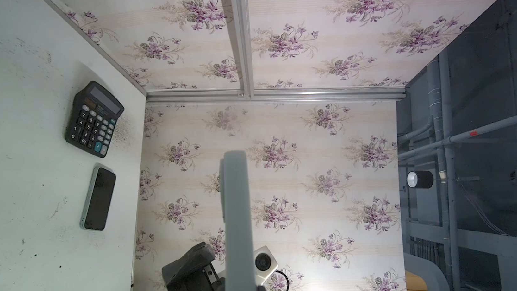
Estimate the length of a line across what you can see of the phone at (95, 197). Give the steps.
Actual size: about 6.2 cm
Opposite edges: (87, 195), (110, 201)
Size in pixels = sqrt((110 - 87)^2 + (201 - 195)^2) = 24 px
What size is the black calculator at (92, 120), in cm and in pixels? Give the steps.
Actual size: about 14.7 cm
Opposite edges: (81, 148), (105, 88)
Size in pixels = sqrt((105 - 81)^2 + (148 - 88)^2) = 65 px
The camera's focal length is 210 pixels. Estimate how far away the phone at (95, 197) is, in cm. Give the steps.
Depth = focal length * actual size / size in pixels = 210 * 6.2 / 24 = 54.2 cm
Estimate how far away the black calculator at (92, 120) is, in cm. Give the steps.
Depth = focal length * actual size / size in pixels = 210 * 14.7 / 65 = 47.5 cm
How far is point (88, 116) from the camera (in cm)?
49.6
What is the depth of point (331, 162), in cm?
79.8
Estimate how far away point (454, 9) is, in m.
0.487
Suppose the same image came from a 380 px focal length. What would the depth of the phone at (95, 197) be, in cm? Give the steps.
Depth = focal length * actual size / size in pixels = 380 * 6.2 / 24 = 98.2 cm
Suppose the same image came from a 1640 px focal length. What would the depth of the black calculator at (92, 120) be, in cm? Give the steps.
Depth = focal length * actual size / size in pixels = 1640 * 14.7 / 65 = 370.9 cm
